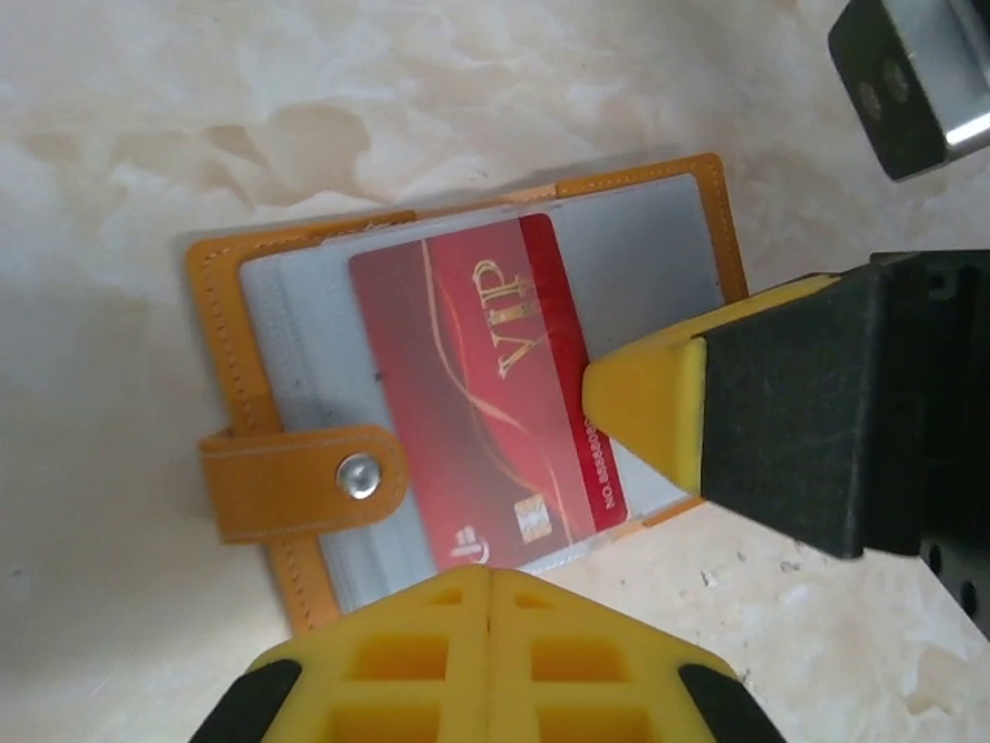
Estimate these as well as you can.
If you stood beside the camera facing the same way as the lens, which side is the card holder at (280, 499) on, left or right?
Left.

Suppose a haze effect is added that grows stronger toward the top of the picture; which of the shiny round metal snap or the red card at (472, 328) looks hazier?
The red card.

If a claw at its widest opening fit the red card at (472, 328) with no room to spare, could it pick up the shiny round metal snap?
Yes.

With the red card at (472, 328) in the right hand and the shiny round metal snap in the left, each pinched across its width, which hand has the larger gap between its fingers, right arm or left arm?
Right arm.

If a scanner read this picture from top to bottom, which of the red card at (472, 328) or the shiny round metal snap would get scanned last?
The shiny round metal snap.

